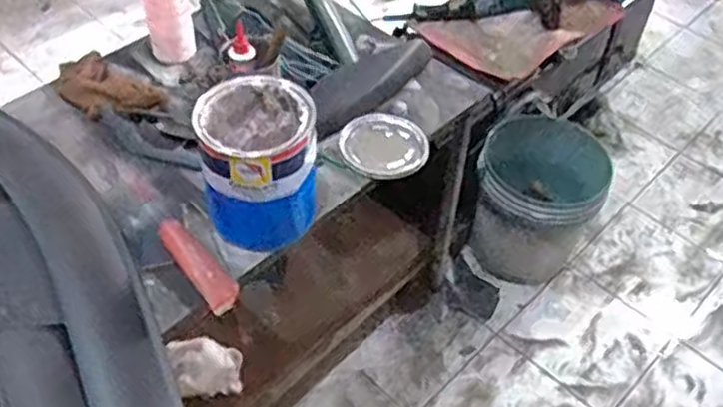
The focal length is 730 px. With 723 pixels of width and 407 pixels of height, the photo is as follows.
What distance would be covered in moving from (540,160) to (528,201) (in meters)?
0.116

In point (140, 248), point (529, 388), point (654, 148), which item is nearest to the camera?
point (140, 248)

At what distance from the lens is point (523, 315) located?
1962mm

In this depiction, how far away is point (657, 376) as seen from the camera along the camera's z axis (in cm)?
187.4

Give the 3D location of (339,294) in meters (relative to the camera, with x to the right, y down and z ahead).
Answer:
(-0.054, 0.218, 1.744)

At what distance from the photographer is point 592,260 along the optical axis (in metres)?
2.182

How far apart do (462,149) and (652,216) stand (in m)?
0.938

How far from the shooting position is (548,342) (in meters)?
1.924

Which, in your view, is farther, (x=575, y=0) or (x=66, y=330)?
(x=575, y=0)

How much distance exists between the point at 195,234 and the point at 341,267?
2.252ft

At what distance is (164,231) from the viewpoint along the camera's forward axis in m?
1.112

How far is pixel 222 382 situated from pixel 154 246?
0.456 metres

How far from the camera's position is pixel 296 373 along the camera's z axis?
5.107 ft

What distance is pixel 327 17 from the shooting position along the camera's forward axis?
158.4 centimetres

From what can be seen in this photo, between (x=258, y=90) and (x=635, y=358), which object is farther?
(x=635, y=358)

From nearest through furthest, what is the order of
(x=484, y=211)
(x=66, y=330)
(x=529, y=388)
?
1. (x=66, y=330)
2. (x=529, y=388)
3. (x=484, y=211)

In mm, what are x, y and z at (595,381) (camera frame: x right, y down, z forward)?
(591, 450, 1846)

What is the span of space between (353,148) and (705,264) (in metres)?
1.430

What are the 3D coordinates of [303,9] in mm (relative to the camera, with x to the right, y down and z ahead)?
(-129, -430, 1621)

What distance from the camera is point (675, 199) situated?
2455mm

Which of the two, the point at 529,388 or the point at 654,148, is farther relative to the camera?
the point at 654,148

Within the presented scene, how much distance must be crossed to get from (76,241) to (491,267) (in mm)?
1212

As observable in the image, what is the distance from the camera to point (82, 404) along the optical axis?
953mm
